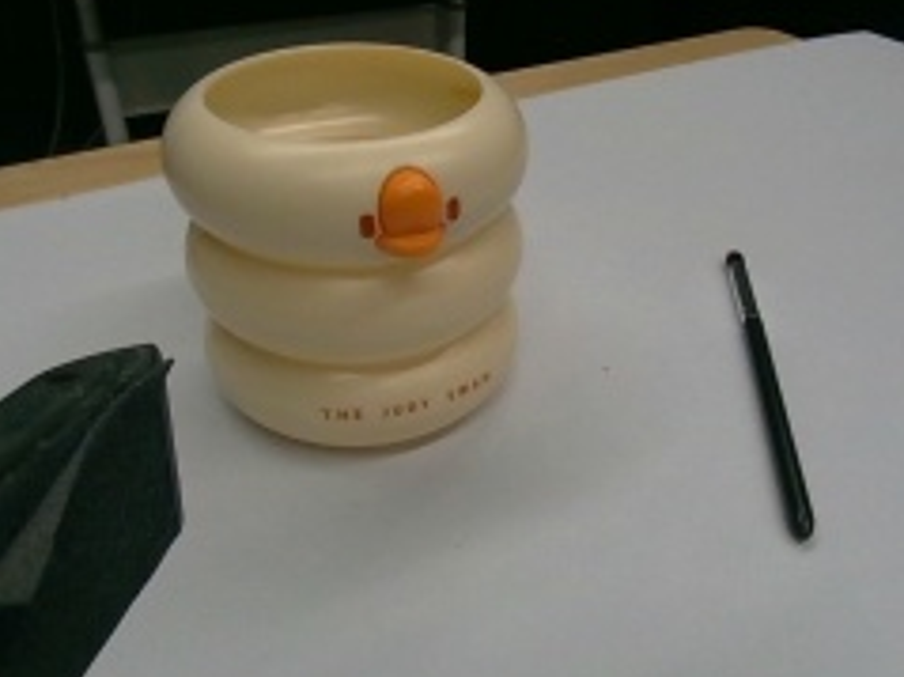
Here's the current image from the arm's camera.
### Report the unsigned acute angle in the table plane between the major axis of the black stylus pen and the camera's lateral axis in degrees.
82

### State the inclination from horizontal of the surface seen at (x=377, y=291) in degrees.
75

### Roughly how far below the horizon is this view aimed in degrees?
36

